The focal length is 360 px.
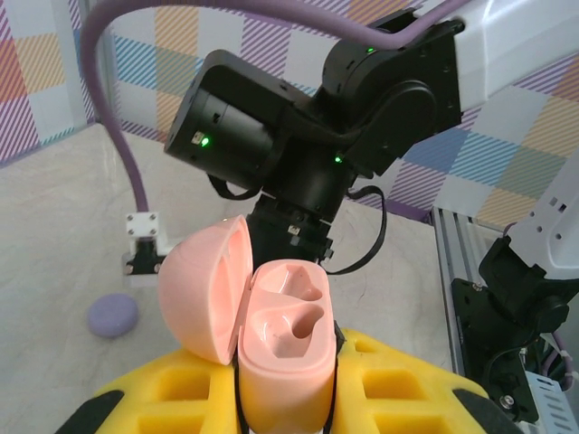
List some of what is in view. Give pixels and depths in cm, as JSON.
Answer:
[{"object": "lid", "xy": [204, 289], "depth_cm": 6.3}, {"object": "pink charging case", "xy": [285, 344], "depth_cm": 7.6}]

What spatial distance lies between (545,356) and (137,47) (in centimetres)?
86.2

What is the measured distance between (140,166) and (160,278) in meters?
0.621

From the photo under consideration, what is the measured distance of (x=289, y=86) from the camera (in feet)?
0.764

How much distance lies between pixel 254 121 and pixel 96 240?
364 mm

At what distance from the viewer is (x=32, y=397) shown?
310 millimetres

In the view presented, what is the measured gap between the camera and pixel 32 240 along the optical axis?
0.452 m

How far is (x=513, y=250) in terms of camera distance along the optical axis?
0.373 m

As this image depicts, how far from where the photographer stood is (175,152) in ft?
0.669

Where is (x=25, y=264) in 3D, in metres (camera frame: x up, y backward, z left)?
(-0.055, -0.420, 0.309)

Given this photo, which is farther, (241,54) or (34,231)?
(241,54)

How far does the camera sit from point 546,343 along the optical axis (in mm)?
473

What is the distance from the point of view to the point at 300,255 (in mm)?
235

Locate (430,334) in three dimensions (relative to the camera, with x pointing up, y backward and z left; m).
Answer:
(-0.149, -0.450, -0.186)

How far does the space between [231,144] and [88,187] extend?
452 mm

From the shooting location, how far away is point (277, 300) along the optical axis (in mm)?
84

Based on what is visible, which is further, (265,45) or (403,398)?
(265,45)

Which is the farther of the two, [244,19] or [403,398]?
[244,19]
